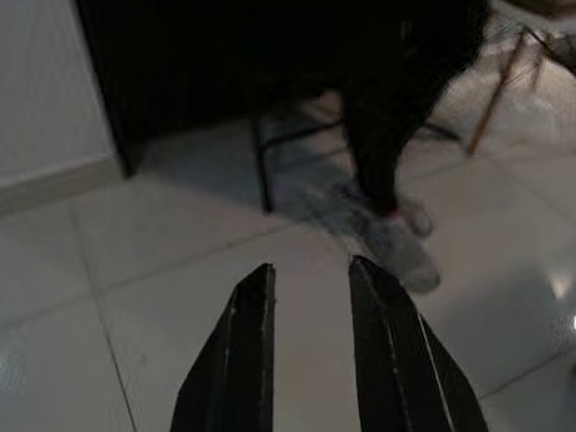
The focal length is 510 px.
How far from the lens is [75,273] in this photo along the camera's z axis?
1.02 m

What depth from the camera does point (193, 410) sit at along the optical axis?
0.07 m

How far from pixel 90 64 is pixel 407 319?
1050mm

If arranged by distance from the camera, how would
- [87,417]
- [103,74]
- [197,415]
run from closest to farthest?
[197,415] < [87,417] < [103,74]

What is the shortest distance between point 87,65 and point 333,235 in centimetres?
62.3

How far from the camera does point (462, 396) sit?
0.241ft

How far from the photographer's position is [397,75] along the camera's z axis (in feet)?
2.94

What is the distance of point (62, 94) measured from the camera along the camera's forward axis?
3.283ft

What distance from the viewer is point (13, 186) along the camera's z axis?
1.07 metres

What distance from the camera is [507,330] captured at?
1004 millimetres

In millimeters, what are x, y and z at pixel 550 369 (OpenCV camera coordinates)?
(481, 282, 950)

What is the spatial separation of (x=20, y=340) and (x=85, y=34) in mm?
582

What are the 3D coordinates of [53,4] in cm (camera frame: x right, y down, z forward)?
(-42.0, -38.0, 90.1)

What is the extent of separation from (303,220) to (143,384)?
501mm

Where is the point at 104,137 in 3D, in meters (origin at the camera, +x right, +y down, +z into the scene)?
(-0.397, -0.170, 1.102)

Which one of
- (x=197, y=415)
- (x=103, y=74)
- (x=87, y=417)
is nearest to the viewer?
(x=197, y=415)

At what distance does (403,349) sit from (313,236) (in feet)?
3.52

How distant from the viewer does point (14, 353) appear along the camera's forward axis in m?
0.89

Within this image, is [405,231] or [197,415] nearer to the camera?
[197,415]

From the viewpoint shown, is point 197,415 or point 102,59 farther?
point 102,59

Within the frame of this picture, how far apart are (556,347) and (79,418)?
867 mm

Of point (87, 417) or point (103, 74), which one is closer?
point (87, 417)

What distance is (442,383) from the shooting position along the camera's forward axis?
0.07 metres
